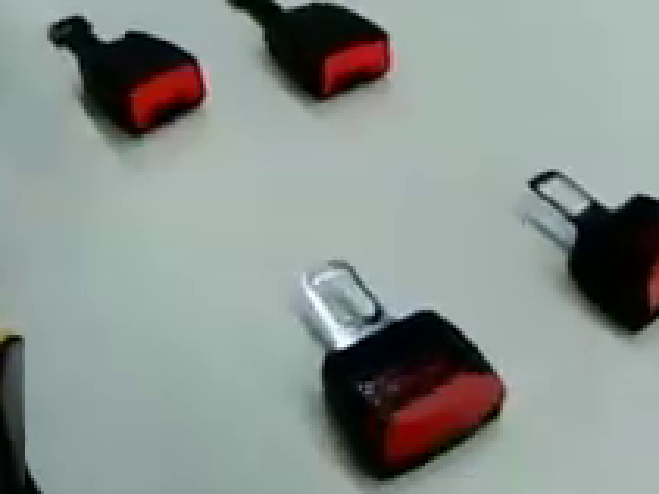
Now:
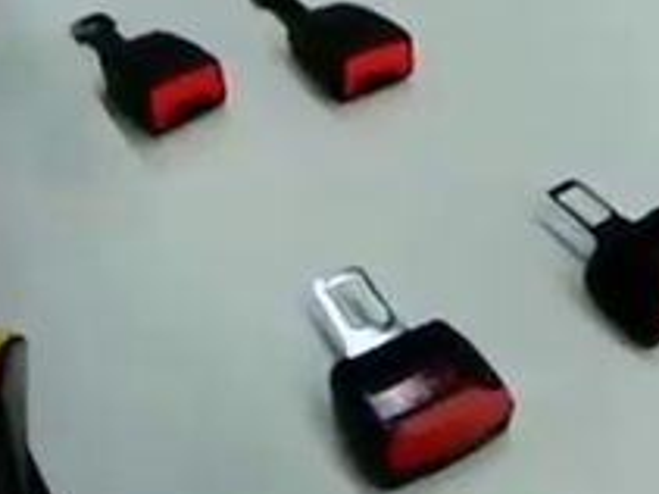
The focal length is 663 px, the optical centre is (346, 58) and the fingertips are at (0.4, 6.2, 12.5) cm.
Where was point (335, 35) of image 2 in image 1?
[313, 35]
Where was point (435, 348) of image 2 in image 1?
[425, 337]
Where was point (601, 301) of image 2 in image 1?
[584, 288]
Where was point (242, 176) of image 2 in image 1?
[223, 174]
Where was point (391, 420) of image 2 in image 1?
[384, 410]
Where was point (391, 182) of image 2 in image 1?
[372, 178]
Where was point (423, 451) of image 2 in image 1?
[416, 440]
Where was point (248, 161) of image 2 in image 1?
[228, 158]
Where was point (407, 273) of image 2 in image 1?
[391, 266]
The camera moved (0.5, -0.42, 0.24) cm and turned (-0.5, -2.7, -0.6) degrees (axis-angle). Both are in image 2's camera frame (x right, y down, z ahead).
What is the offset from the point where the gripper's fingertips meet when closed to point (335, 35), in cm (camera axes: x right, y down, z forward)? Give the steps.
In image 1: (313, 35)
Lens distortion: too large to triangulate
Depth by eye ≈ 37.5 cm
Right of the camera = (x − centre x) × depth / focal length = (335 − 346) × 37.5 / 663 = -0.6 cm
Down from the camera = (y − centre y) × depth / focal length = (35 − 58) × 37.5 / 663 = -1.3 cm
From the fingertips = (right, down, depth) − fingertips = (-0.6, -1.3, 37.5) − (0.4, 6.2, 12.5) = (-1.0, -7.5, 25.0) cm
Between the fingers? no
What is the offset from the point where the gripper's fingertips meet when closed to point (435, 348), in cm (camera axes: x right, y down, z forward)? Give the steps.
In image 1: (425, 337)
Lens distortion: too large to triangulate
Depth by eye ≈ 20.5 cm
Right of the camera ≈ 3.0 cm
Down from the camera ≈ 9.7 cm
From the fingertips = (right, down, depth) − fingertips = (3.0, 9.7, 20.5) − (0.4, 6.2, 12.5) = (2.6, 3.5, 8.0) cm
Between the fingers? no
